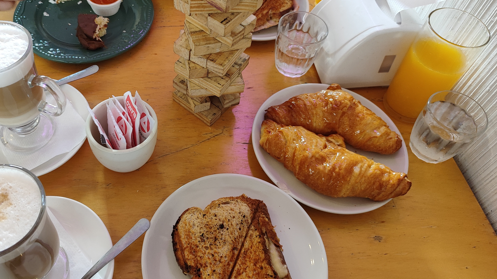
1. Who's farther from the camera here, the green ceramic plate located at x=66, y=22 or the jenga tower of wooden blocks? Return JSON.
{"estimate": "green ceramic plate"}
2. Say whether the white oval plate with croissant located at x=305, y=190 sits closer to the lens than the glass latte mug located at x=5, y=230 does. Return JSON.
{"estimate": false}
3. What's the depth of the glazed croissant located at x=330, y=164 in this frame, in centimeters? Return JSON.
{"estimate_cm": 49.8}
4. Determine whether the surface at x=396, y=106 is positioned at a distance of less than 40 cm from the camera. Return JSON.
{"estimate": false}
